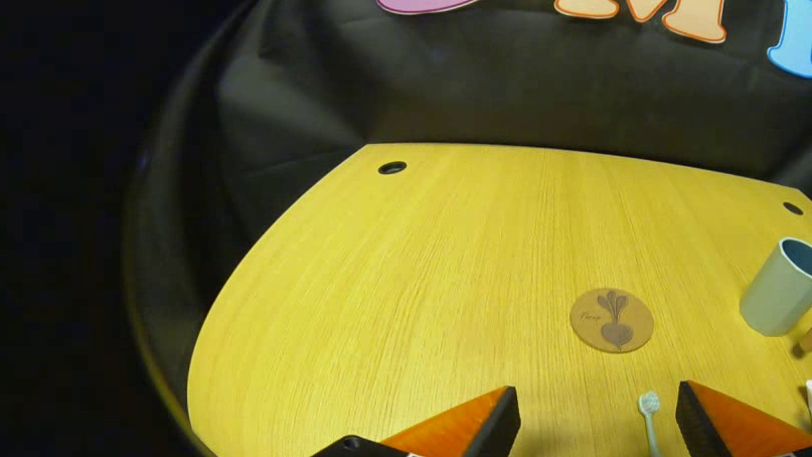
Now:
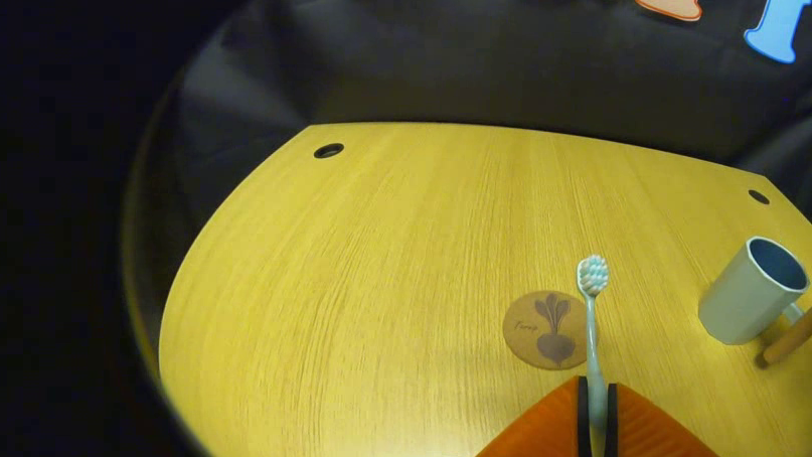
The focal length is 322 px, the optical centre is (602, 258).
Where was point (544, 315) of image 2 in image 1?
[606, 308]
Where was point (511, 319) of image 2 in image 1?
[577, 311]
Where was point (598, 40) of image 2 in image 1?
[635, 66]
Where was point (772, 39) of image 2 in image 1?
[793, 55]
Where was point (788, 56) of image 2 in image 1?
[810, 71]
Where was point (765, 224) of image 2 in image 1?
[798, 232]
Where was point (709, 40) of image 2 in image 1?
[735, 60]
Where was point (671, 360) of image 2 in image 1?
[716, 348]
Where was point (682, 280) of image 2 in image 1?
[724, 281]
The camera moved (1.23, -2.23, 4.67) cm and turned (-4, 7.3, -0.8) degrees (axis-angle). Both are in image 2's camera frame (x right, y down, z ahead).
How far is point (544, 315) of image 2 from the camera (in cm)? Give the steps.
Match in image 1: (606, 308)
Lens distortion: too large to triangulate
Estimated depth ≈ 27.2 cm
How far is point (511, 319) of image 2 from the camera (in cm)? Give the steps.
Match in image 1: (577, 311)
Lens distortion: too large to triangulate
Estimated depth ≈ 25.8 cm
